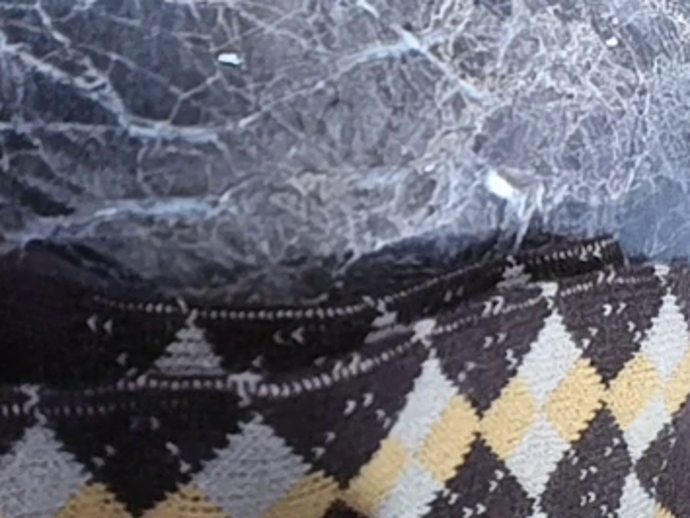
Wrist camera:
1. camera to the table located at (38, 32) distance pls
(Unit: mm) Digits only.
77
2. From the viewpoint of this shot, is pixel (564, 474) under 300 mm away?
yes
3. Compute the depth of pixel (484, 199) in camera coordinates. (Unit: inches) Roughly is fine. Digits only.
5
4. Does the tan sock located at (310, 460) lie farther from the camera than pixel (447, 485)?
no
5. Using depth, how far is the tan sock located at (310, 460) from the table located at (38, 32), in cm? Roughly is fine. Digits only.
7
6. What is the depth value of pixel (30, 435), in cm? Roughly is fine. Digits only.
7
